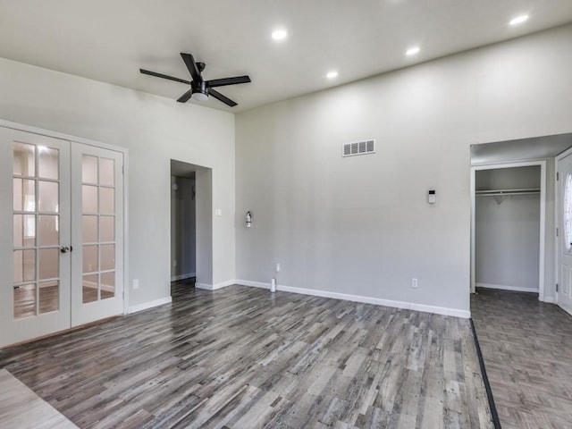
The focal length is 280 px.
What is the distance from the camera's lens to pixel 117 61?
136 inches

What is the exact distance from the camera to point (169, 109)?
15.5 feet

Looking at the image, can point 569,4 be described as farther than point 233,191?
No

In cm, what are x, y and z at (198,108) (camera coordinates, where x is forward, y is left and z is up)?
(523, 163, 199)

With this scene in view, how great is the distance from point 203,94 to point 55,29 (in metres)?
1.51

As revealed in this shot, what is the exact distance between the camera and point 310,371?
8.29ft

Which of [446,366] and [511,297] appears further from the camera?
[511,297]

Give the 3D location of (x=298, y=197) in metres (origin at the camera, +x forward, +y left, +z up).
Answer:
(5.23, -0.24, 0.33)

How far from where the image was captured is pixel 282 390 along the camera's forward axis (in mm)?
2252

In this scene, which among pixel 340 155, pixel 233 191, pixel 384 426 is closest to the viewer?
pixel 384 426

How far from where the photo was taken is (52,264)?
3.38m

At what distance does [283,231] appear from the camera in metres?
5.39

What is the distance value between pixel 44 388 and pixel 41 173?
2.35 meters

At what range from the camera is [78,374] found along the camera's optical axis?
8.21 feet

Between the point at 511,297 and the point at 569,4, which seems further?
the point at 511,297

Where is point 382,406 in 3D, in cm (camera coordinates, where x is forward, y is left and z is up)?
(205, -71, -141)

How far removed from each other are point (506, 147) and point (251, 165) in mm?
4251

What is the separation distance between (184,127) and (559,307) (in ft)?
22.1

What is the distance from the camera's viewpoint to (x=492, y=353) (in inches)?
112

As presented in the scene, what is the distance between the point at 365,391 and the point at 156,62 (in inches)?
171

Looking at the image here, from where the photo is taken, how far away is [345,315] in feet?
13.2

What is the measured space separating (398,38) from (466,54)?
1157 mm

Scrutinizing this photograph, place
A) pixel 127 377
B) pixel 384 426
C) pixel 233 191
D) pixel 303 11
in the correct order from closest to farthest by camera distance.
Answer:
pixel 384 426 < pixel 127 377 < pixel 303 11 < pixel 233 191
